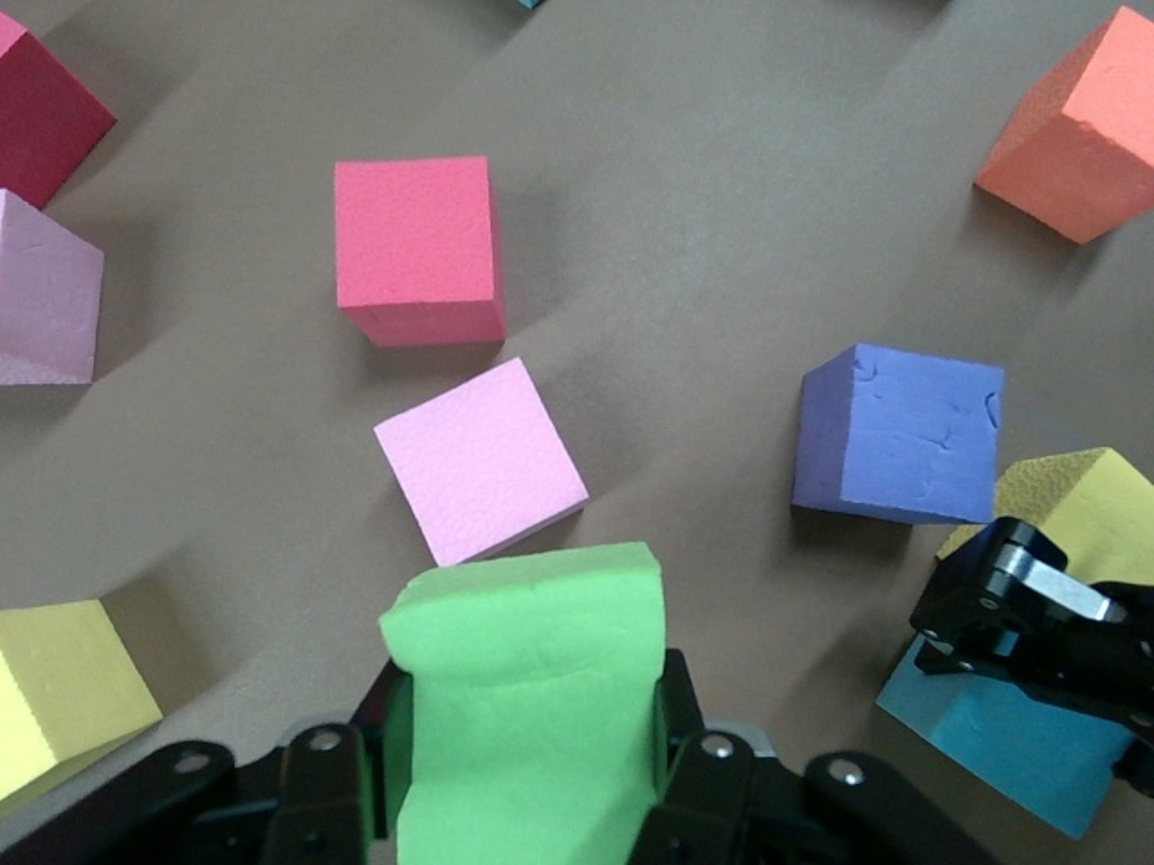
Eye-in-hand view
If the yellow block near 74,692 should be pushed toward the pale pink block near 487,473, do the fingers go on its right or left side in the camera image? left
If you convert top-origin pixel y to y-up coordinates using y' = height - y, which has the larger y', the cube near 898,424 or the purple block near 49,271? the purple block
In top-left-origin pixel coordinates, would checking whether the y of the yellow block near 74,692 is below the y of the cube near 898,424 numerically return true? no
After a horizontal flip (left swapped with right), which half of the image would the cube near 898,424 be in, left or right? left
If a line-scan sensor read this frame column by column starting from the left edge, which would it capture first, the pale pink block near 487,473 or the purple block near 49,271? the purple block
